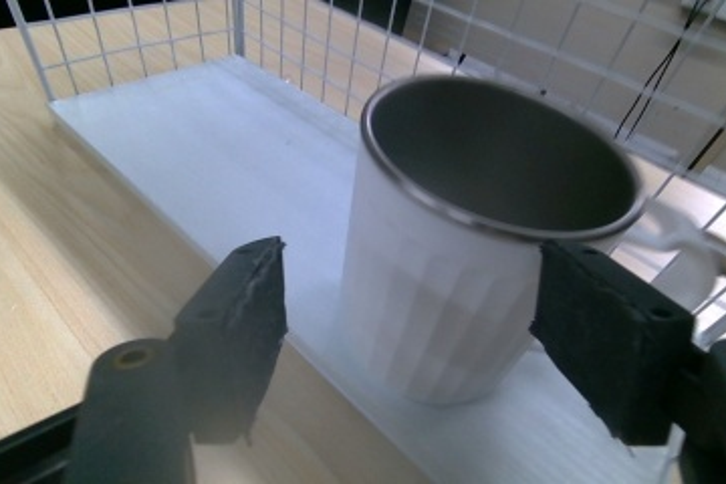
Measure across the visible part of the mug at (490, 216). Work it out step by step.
Actual size ≈ 10.4 cm
Opposite edges: (343, 279), (629, 158)
Size in the image = sqrt((629 - 343)^2 + (279 - 158)^2) = 311 px
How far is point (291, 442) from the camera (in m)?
0.175
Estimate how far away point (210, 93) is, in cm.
32.5
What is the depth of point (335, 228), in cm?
24.3
